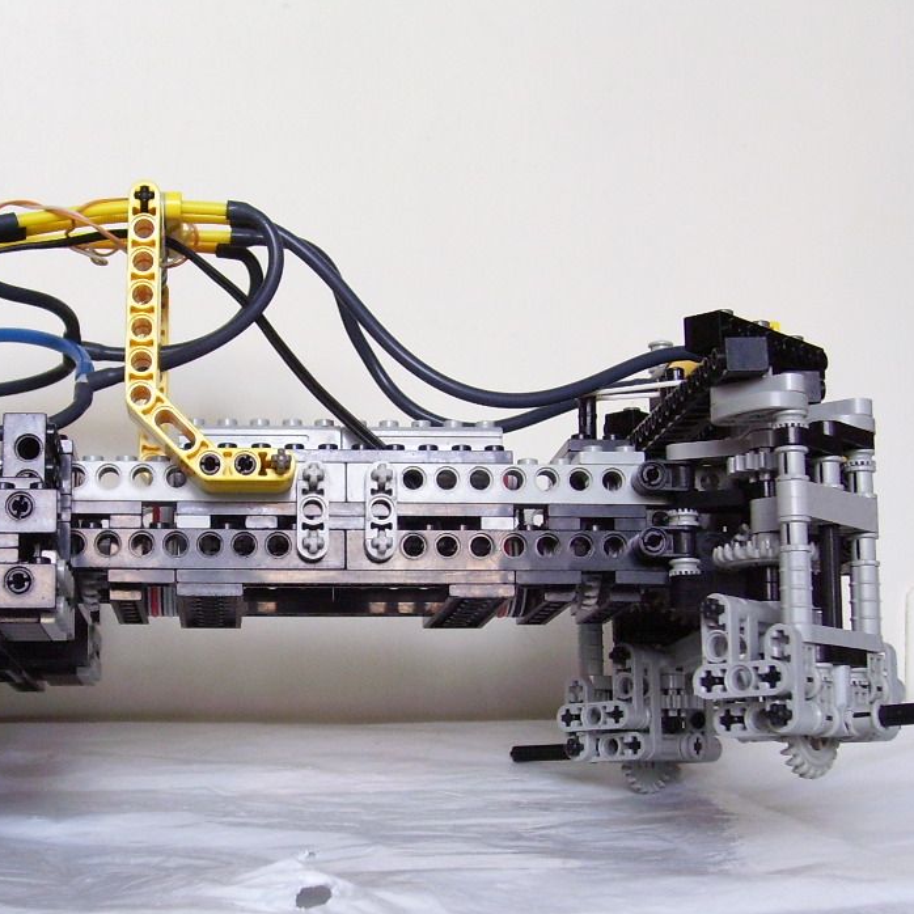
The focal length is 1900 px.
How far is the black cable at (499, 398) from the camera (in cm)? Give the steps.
Edges: (279, 237), (687, 357)
Actual size ≈ 10.8 cm
Size in pixels = √((687 − 279)² + (357 − 237)²) = 425 px
Distance from the camera = focal length × actual size / size in pixels = 1900 × 10.8 / 425 = 48.3 cm
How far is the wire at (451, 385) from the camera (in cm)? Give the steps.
Edges: (277, 232), (685, 354)
Actual size ≈ 10.8 cm
Size in pixels = √((685 − 277)² + (354 − 232)²) = 426 px
Distance from the camera = focal length × actual size / size in pixels = 1900 × 10.8 / 426 = 48.2 cm
